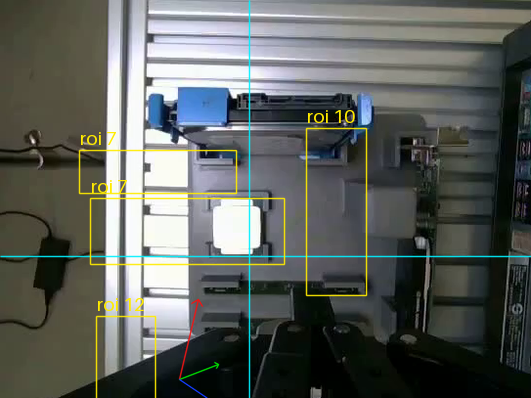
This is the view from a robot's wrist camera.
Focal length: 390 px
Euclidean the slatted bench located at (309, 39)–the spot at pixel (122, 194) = 9.0 inches
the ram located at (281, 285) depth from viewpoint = 14.0 inches
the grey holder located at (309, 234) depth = 13.8 inches
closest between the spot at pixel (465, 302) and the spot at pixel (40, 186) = The spot at pixel (465, 302)
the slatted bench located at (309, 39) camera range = 13.9 inches
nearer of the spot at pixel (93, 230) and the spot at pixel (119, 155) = The spot at pixel (119, 155)
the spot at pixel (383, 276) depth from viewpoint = 13.7 inches
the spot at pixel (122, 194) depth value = 14.7 inches
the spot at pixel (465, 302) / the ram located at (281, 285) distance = 6.9 inches
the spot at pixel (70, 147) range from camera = 50.3 inches
